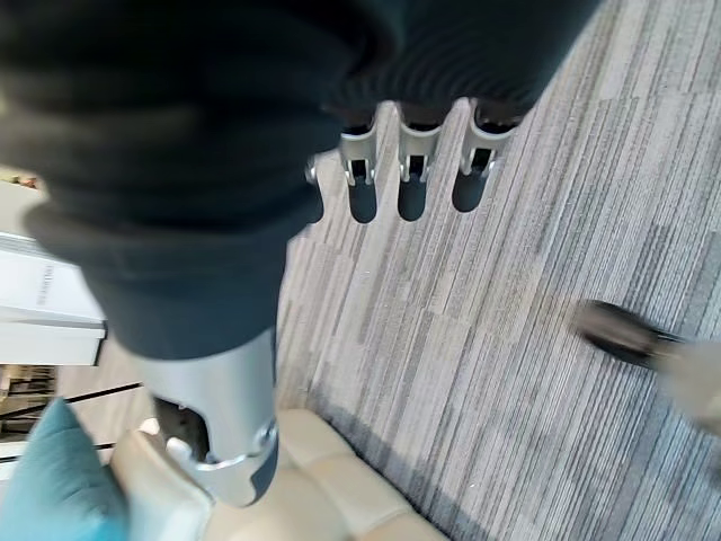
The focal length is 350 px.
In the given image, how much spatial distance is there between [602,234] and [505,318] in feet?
0.644

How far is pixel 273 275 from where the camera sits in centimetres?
7.3

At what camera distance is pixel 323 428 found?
0.877 metres

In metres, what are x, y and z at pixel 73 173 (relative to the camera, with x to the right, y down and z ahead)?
(-0.039, -0.016, 0.051)

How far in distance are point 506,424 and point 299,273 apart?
0.685 m

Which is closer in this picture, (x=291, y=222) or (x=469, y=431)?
(x=291, y=222)

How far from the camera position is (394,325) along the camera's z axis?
810mm

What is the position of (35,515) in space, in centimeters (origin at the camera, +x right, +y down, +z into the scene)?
(-41.3, 30.5, 47.0)

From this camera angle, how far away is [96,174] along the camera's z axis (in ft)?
0.167

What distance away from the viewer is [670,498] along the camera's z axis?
18.19 inches

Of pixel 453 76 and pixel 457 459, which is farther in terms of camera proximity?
pixel 457 459

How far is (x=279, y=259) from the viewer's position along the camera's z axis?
0.072m

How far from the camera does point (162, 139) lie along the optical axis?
0.049 metres

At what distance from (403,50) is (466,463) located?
72.4 centimetres

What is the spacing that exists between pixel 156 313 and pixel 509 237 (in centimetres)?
68.5

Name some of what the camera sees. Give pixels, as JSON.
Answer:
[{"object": "blue cushion", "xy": [51, 479]}]

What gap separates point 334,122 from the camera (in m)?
0.065

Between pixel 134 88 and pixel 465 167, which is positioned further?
pixel 465 167
